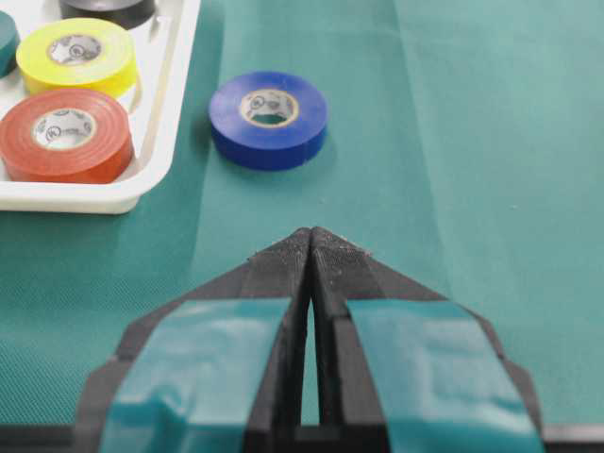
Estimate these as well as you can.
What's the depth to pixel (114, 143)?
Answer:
13 inches
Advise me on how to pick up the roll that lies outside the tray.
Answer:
Grip it gently by its outer sides.
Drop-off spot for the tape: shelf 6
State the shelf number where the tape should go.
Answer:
Shelf 6.
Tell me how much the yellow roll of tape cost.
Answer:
I can't tell the yellow roll's price from a photo.
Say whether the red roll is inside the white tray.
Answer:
Yes, the red roll is in the white tray.
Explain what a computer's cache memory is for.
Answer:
Cache memory keeps frequently used data close to the processor so it can be reached quickly.
